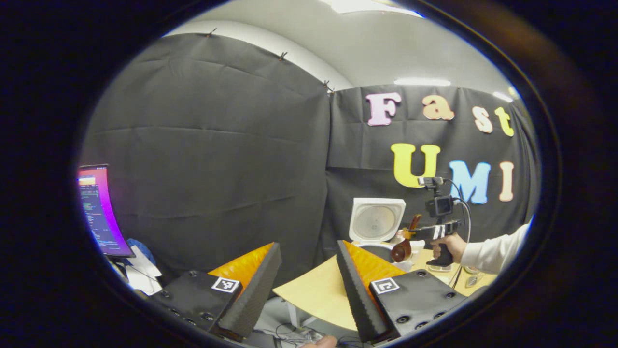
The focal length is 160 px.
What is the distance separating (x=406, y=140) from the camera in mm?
948

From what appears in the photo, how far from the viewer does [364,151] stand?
1153 millimetres

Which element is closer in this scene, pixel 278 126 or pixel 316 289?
pixel 316 289

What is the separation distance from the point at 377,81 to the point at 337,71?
935 mm

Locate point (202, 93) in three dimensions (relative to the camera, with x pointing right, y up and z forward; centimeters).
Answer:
(-50.1, 43.7, 47.8)

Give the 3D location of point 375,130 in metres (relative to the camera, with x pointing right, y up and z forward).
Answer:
(0.524, 0.418, 1.105)

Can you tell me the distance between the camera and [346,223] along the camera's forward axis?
1207 mm

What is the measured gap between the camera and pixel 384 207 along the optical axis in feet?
2.135

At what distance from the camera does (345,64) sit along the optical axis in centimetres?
225.4

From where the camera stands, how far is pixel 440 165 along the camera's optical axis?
2.538ft

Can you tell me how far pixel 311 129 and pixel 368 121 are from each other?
486 mm

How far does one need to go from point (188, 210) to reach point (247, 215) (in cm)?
33.1

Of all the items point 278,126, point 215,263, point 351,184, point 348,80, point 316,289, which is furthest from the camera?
point 348,80

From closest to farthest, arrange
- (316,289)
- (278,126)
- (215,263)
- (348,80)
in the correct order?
(316,289) < (215,263) < (278,126) < (348,80)

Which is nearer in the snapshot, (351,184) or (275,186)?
(275,186)

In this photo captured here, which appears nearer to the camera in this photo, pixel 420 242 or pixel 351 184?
pixel 420 242

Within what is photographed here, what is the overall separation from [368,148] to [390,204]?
25.33 inches

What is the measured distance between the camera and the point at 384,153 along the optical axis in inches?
41.49

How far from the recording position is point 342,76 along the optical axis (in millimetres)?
2631

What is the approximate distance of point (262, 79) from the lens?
28.93 inches

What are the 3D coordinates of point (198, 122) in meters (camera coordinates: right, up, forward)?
(-0.495, 0.269, 0.508)

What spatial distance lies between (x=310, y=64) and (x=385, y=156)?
219.9cm

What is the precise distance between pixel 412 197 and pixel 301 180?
32.14 inches
